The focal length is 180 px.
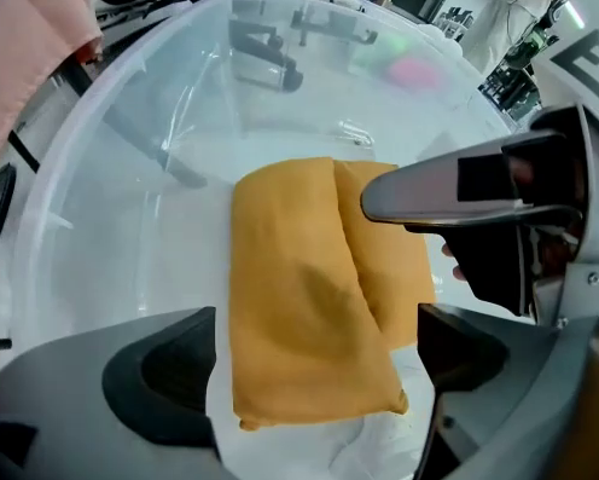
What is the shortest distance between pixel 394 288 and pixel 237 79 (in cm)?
67.1

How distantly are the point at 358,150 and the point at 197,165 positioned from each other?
0.39m

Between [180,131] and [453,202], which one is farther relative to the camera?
[180,131]

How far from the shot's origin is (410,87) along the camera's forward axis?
55.5 centimetres

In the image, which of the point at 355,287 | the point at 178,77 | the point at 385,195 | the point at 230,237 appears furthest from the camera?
the point at 178,77

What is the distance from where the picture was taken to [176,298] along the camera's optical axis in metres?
0.28

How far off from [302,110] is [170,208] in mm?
407

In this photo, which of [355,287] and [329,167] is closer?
[355,287]

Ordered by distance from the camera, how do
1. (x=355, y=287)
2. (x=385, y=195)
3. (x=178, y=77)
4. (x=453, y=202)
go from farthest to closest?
(x=178, y=77) → (x=355, y=287) → (x=385, y=195) → (x=453, y=202)

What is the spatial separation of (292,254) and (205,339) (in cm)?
12.3

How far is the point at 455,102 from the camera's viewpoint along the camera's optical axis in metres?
0.54

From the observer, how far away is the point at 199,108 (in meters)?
0.38

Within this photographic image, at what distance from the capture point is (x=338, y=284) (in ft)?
0.63

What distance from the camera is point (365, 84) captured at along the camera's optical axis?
550mm

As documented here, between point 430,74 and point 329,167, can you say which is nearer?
point 329,167

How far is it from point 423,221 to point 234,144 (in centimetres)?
40.9

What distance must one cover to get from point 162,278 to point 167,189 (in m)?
0.17

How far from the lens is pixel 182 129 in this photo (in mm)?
355

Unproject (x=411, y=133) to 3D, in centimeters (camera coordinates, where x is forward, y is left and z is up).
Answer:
(50.5, -38.9, 37.1)

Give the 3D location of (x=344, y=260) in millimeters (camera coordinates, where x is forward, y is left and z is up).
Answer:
(210, -53, -25)

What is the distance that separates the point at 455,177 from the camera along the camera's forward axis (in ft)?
0.20

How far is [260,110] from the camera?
404 millimetres

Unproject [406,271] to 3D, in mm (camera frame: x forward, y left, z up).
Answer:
(238, -153, -49)
